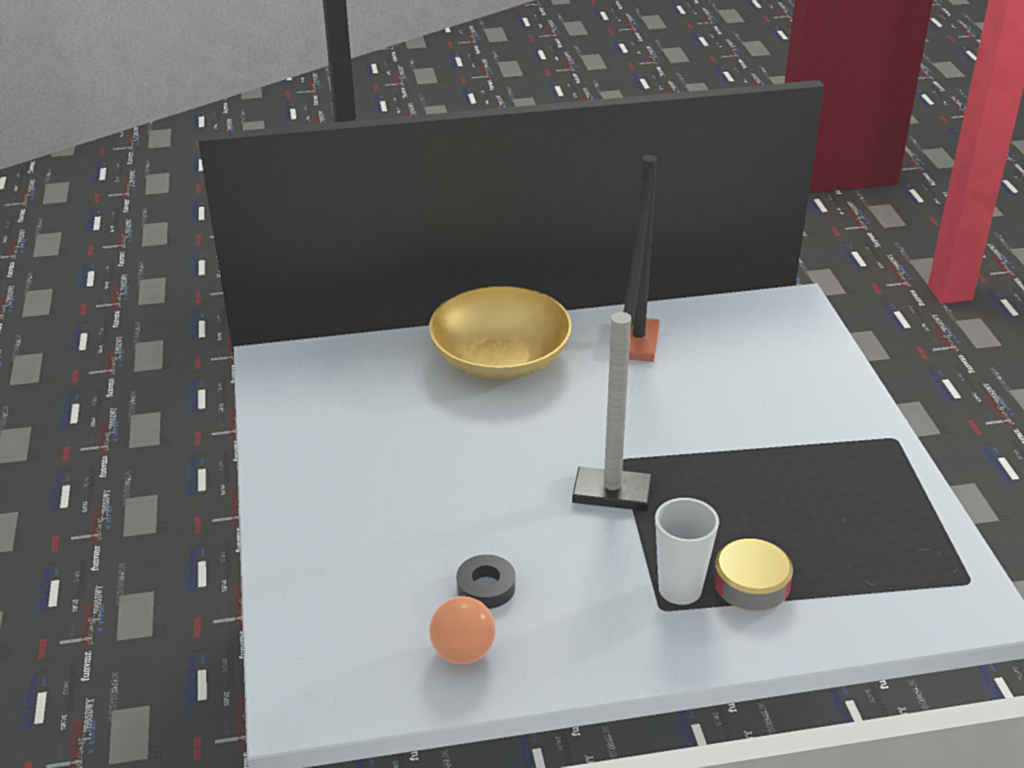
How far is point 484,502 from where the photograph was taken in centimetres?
164.8

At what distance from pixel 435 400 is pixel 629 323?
0.395m

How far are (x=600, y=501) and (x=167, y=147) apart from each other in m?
2.403

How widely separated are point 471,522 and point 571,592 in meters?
0.162

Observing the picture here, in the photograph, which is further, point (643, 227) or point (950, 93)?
point (950, 93)

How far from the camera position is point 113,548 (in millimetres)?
2451

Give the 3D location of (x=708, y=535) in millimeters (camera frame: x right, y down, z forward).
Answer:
(208, 160, 1446)

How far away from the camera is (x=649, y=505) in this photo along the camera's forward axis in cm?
164.0

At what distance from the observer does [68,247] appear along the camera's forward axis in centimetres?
326.2

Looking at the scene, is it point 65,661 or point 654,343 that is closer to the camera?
point 654,343

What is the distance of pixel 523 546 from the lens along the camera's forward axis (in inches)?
62.51

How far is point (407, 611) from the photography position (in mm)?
1508

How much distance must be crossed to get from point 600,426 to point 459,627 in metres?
0.440

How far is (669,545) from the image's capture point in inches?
57.26

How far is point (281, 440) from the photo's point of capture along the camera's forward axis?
174.3 centimetres

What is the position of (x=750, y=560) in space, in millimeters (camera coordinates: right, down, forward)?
(265, 196, 1517)

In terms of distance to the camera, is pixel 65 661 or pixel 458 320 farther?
pixel 65 661
